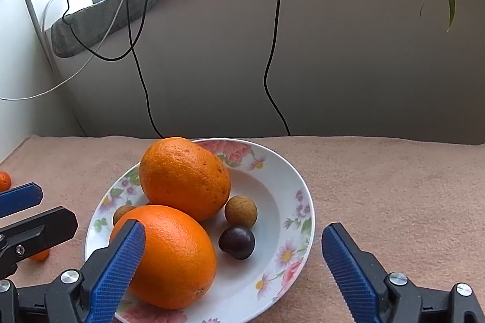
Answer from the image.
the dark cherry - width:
2.4 centimetres.
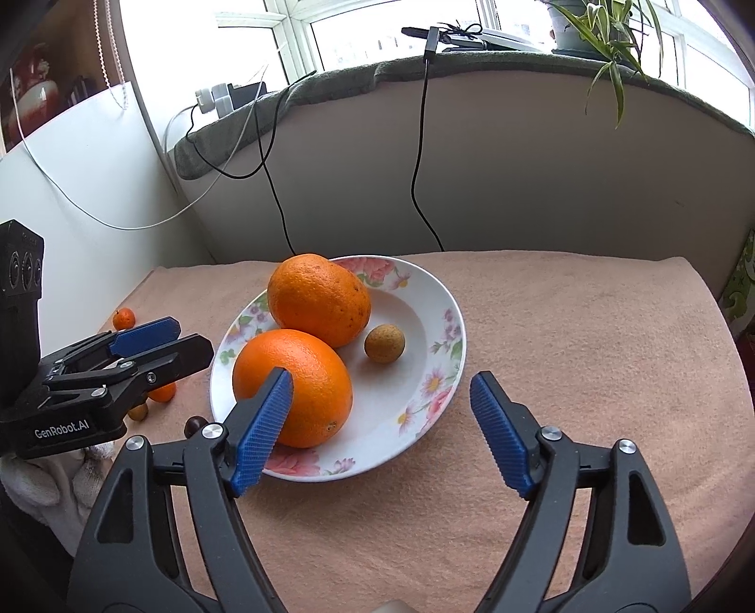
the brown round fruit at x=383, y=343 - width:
2.6 centimetres.
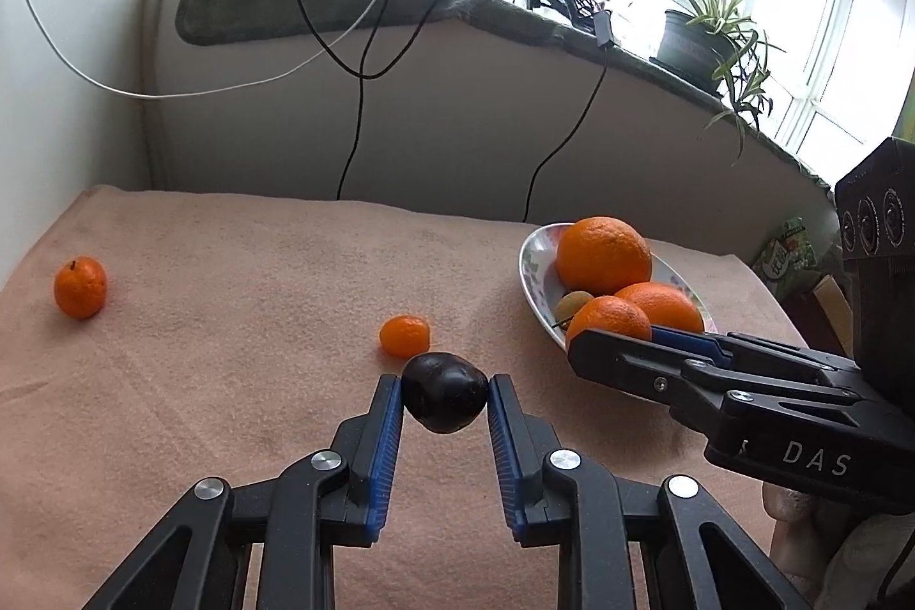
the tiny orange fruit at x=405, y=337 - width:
2.8 centimetres.
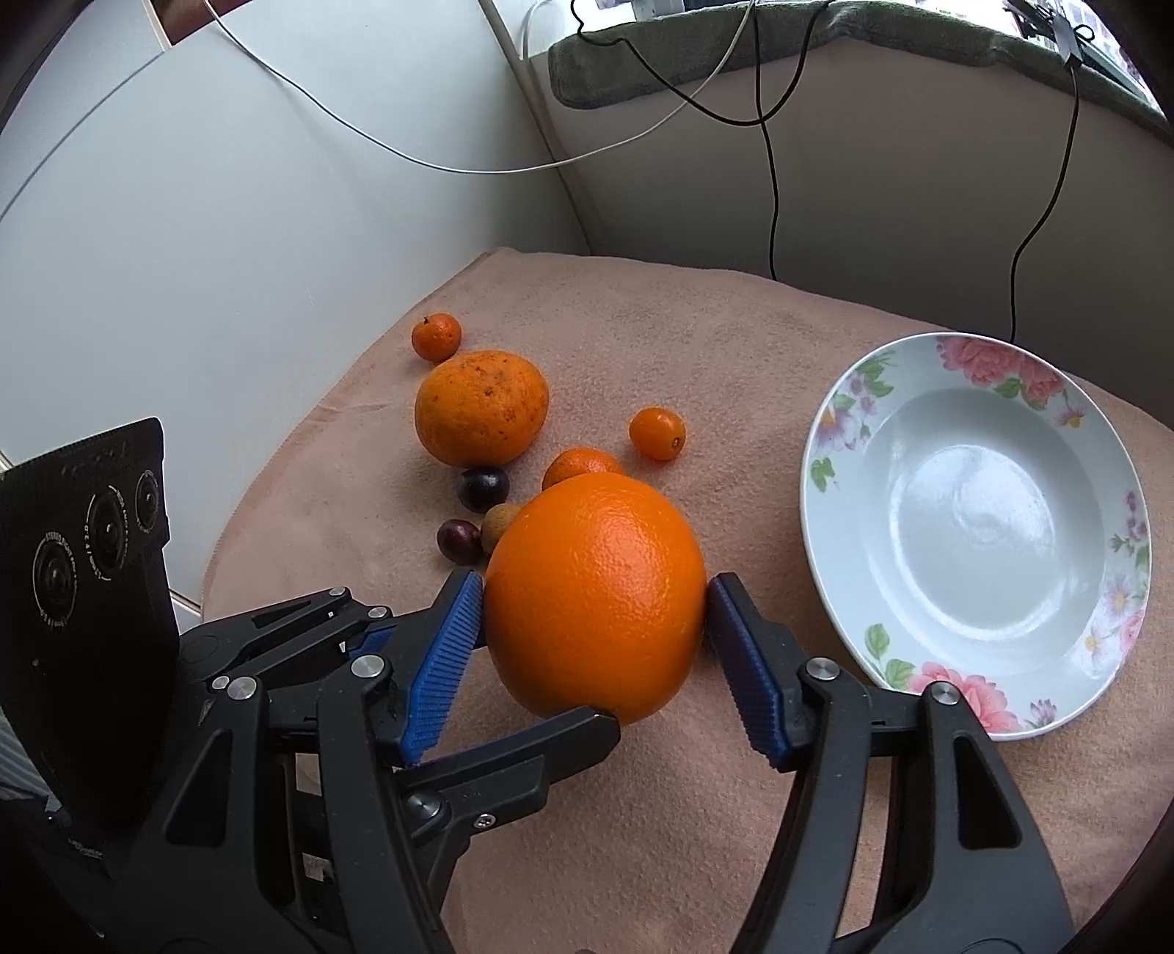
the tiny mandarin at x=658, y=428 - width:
2.7 centimetres.
